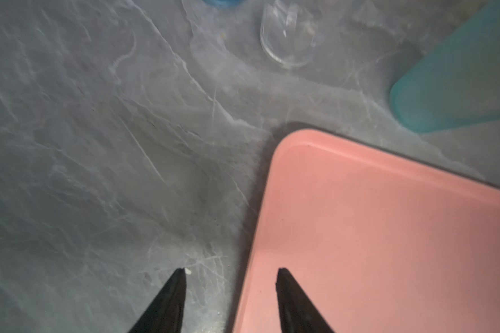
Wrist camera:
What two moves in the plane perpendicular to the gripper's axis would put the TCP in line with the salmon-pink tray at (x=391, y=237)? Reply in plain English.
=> Shift 5.4 inches to the right and 1.4 inches down.
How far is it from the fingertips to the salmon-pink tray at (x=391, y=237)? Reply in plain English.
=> About 6.1 inches from the salmon-pink tray at (x=391, y=237).
